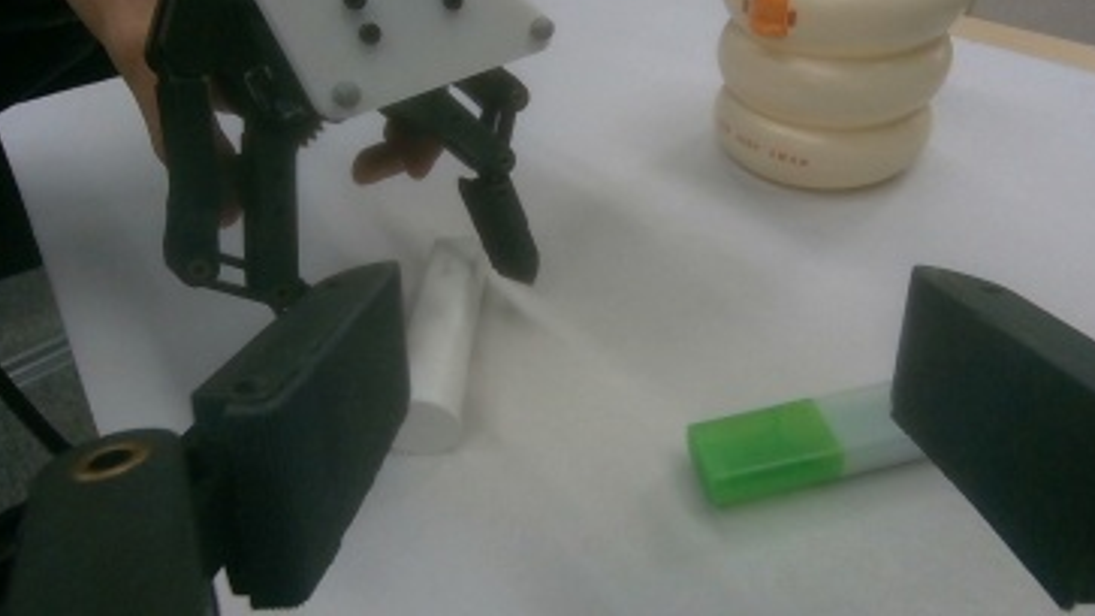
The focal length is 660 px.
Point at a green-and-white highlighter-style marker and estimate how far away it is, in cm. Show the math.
Position in the image: (770, 451)
Opposite edges: (794, 403), (812, 483)
Size in pixels = √((812 - 794)² + (483 - 403)²) = 82 px
Physical size ≈ 2.3 cm
Distance from the camera = focal length × physical size / size in pixels = 660 × 2.3 / 82 = 18.5 cm
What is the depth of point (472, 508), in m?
0.197
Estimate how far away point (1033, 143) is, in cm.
32.9
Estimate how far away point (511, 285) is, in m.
0.271
